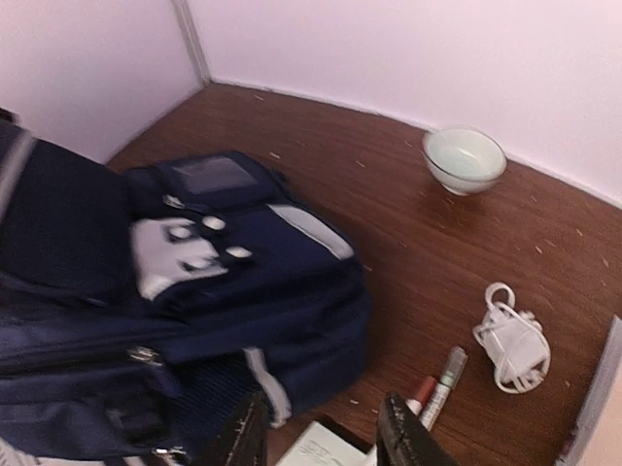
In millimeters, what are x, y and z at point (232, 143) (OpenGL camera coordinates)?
(-147, 155, -557)

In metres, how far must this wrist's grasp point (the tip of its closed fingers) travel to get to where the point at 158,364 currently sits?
0.125

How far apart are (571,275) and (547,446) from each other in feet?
0.690

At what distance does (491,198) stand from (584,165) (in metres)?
0.194

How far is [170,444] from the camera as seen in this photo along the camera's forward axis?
0.170 meters

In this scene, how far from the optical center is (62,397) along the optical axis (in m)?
0.138

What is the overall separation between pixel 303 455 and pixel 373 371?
0.349ft

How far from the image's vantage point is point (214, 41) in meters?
0.674

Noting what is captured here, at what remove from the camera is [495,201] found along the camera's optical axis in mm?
411

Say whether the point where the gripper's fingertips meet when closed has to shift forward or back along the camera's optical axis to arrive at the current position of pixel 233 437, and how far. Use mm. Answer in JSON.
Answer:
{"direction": "back", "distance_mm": 27}

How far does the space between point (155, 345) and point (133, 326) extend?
1.7 cm

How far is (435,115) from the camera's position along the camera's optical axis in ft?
1.698

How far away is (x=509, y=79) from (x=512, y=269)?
11.00 inches

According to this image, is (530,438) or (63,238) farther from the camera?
(530,438)

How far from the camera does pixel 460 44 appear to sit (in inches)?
15.89

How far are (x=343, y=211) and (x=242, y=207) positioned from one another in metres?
0.153

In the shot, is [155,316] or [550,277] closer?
[155,316]

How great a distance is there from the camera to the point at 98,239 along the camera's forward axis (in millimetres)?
195

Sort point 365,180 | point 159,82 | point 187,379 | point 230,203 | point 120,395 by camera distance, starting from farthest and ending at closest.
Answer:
point 159,82 > point 365,180 > point 230,203 > point 187,379 > point 120,395

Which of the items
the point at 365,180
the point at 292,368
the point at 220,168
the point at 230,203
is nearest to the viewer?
the point at 292,368

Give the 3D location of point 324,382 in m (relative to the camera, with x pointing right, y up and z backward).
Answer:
(0.007, -0.121, -0.244)

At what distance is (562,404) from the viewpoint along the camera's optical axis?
23.9 cm

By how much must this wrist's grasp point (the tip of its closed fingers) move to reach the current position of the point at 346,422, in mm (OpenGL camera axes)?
(27, -124, -178)

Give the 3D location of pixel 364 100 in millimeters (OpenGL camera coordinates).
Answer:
(92, 245, -581)

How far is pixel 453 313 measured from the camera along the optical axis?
0.324m

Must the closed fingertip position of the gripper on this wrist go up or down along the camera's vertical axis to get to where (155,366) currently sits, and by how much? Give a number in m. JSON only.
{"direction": "down", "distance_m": 0.026}

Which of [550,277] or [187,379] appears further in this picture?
[550,277]
